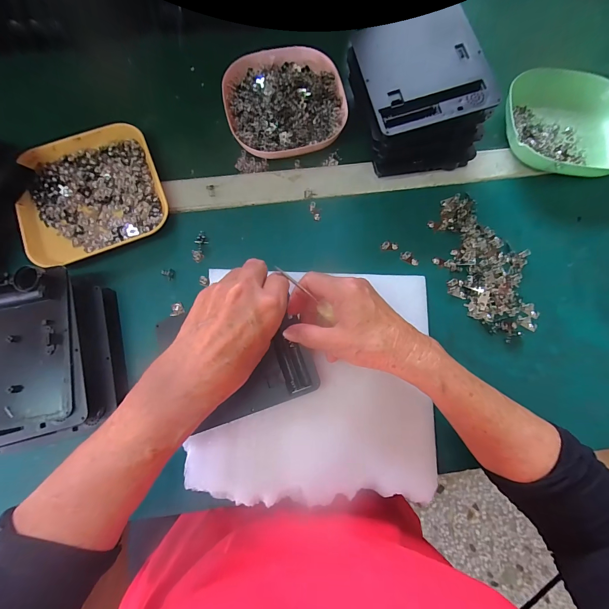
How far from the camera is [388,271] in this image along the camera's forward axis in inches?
13.90

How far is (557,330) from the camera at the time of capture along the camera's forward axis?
0.339 metres

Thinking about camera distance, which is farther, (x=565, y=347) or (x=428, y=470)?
(x=565, y=347)

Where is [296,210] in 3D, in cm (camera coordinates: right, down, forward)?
(-0.9, -10.6, 36.2)

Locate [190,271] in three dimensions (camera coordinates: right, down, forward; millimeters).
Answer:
(-122, -35, 341)

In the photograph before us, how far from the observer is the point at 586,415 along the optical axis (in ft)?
1.045

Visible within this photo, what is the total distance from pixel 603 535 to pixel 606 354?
0.189 meters

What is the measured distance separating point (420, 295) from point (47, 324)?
1.149 feet

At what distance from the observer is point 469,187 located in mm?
375

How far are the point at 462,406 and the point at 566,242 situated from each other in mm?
251

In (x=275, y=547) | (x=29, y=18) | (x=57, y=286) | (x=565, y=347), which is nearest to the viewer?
(x=275, y=547)

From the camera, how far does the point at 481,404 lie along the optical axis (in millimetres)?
245

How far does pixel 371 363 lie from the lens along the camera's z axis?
0.259 m

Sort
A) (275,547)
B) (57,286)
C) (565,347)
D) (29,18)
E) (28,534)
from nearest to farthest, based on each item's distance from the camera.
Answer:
(28,534) < (275,547) < (57,286) < (565,347) < (29,18)

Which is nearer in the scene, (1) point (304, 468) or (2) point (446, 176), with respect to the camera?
(1) point (304, 468)

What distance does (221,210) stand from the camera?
35.5 centimetres

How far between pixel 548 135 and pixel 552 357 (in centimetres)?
25.3

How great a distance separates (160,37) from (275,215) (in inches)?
10.81

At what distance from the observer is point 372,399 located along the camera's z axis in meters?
0.311

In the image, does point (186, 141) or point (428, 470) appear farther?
point (186, 141)

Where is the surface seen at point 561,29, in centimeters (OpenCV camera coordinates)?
(35.2, -37.7, 43.8)

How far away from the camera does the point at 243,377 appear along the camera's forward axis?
238 millimetres

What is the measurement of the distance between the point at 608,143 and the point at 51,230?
628 millimetres
